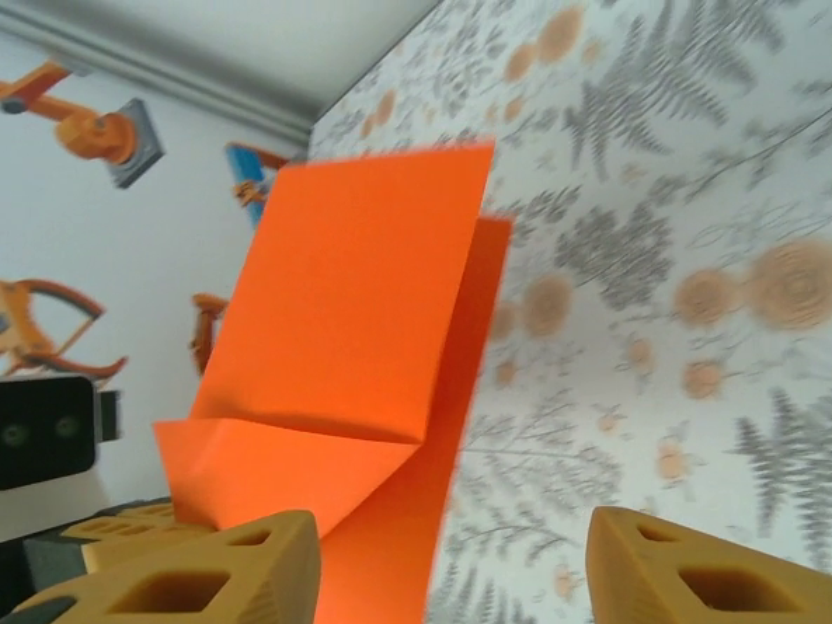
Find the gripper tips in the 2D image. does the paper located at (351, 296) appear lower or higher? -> higher
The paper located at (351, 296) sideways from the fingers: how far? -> left by 3.2 cm
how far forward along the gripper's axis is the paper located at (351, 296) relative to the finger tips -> ~9.7 cm
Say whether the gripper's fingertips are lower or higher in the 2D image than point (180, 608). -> higher
